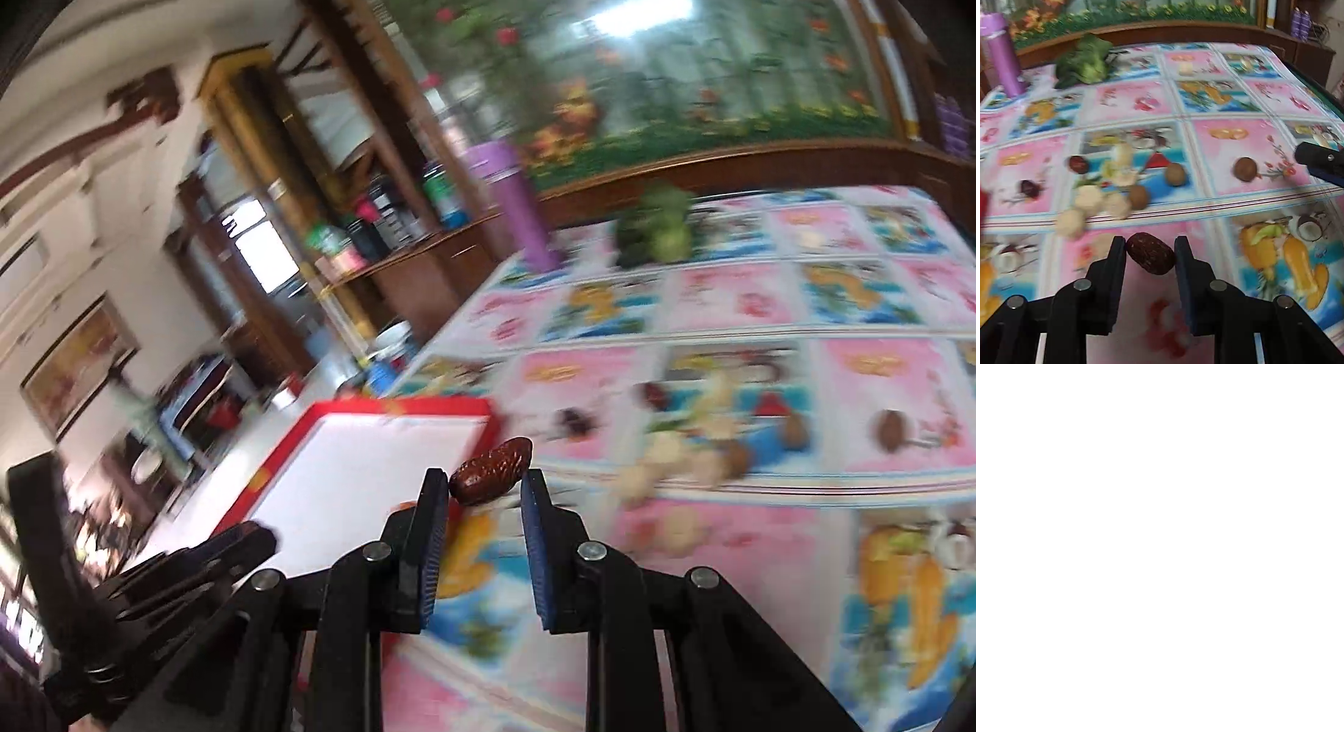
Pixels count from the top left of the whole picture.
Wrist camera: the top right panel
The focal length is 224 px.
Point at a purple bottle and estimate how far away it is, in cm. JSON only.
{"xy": [1000, 53], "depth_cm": 34.8}
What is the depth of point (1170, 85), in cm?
36.7
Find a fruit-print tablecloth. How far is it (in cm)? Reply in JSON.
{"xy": [1224, 137], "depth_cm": 26.5}
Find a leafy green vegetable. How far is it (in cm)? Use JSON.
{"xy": [1084, 61], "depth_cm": 35.5}
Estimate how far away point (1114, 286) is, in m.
0.08
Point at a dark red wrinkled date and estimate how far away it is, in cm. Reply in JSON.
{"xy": [1151, 253], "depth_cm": 11.1}
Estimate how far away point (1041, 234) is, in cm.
19.2
